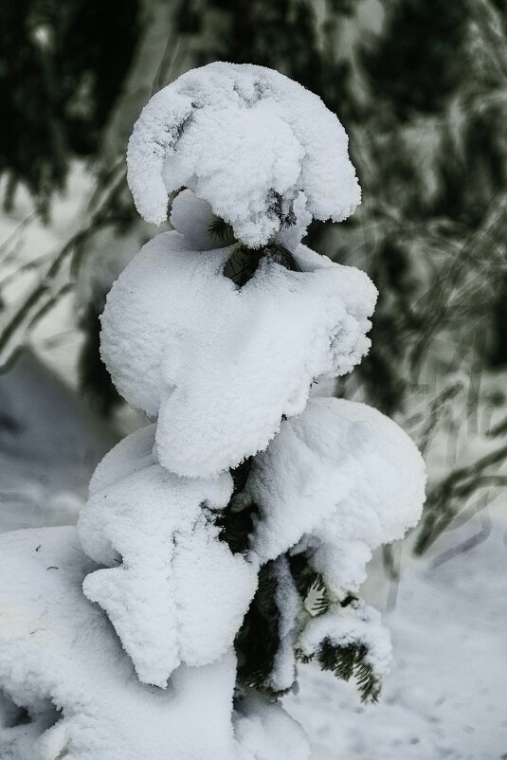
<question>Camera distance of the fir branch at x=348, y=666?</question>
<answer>The camera is separated from the fir branch at x=348, y=666 by 48.5 inches.</answer>
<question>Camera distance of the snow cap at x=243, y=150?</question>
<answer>The camera is separated from the snow cap at x=243, y=150 by 42.4 inches.</answer>
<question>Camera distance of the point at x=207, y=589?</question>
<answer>The camera is separated from the point at x=207, y=589 by 45.5 inches.</answer>
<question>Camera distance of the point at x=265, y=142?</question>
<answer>The camera is separated from the point at x=265, y=142 by 42.6 inches.</answer>
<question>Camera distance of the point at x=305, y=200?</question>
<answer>The camera is separated from the point at x=305, y=200 by 44.2 inches.</answer>
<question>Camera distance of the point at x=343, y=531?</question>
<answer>The camera is separated from the point at x=343, y=531 by 47.8 inches.</answer>
